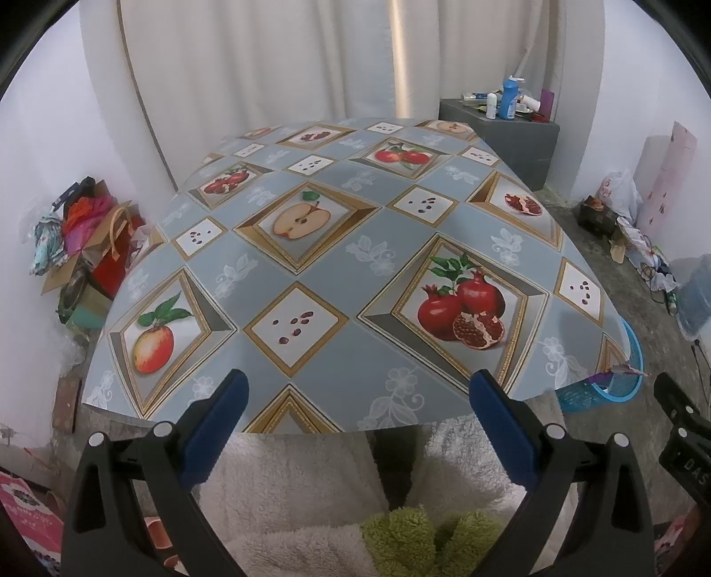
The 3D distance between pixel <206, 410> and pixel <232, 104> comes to 123.0 centimetres.
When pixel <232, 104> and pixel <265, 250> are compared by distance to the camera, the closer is pixel <265, 250>.
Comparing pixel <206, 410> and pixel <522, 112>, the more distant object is pixel <522, 112>.
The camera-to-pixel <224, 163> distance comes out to 44.6 centimetres.
